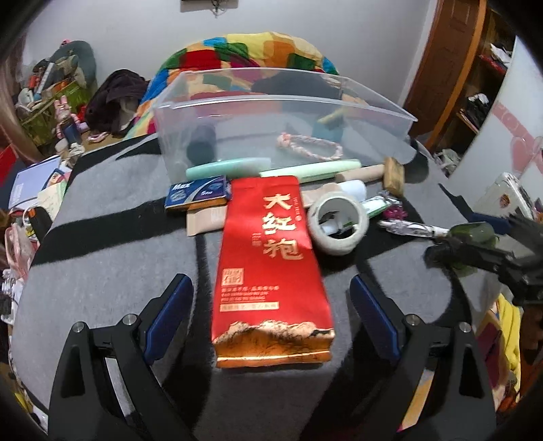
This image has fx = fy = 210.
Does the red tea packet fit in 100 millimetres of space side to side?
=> Yes
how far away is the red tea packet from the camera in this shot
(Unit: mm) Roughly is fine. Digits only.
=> 106
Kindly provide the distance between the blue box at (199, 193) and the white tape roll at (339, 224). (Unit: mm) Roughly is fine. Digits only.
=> 103
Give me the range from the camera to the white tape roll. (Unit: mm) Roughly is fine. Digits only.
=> 140
